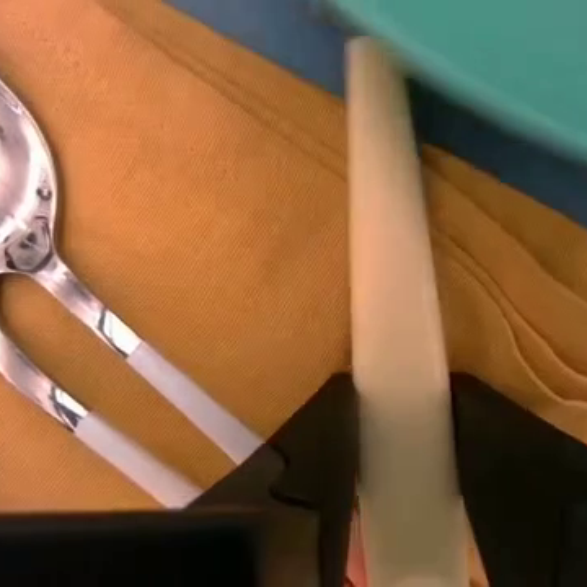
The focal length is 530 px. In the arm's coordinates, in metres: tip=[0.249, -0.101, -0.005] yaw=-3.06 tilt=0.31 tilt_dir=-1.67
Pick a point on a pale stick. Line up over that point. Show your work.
Pale stick: pixel (392, 245)
Spot straight below the gripper: (397, 390)
Gap right in the image ≈ -0.003 m
Gap up in the image ≈ 0.029 m
Image right, in the arm's axes = (cos(yaw), sin(yaw)) = (cos(-3.06), sin(-3.06)) = (-0.997, -0.082)
Image up, in the arm's axes = (-sin(yaw), cos(yaw)) = (0.082, -0.997)
Move = gap right × image right + gap up × image up = -0.003 × (-0.997, -0.082) + 0.029 × (0.082, -0.997) = (0.005, -0.029) m
Goal = tip + move = (0.249, -0.101) + (0.005, -0.029) = (0.254, -0.130) m
Length of the move = √(0.005² + (-0.029)²) = 0.029 m
Lined up to begin with (within 0.02 m)? 0.029 ≥ 0.02, so no
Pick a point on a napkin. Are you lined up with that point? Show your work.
Napkin: pixel (232, 245)
Spot straight below the gripper: (397, 390)
Gap right in the image ≈ -0.034 m
Gap up in the image ≈ 0.030 m
Image right, in the arm's axes = (cos(yaw), sin(yaw)) = (cos(-3.06), sin(-3.06)) = (-0.997, -0.082)
Image up, in the arm's axes = (-sin(yaw), cos(yaw)) = (0.082, -0.997)
Move = gap right × image right + gap up × image up = -0.034 × (-0.997, -0.082) + 0.030 × (0.082, -0.997) = (0.036, -0.027) m
Goal = tip + move = (0.249, -0.101) + (0.036, -0.027) = (0.285, -0.128) m
Length of the move = √(0.036² + (-0.027)²) = 0.045 m
Lined up (within 0.02 m)? 0.045 ≥ 0.02, so no
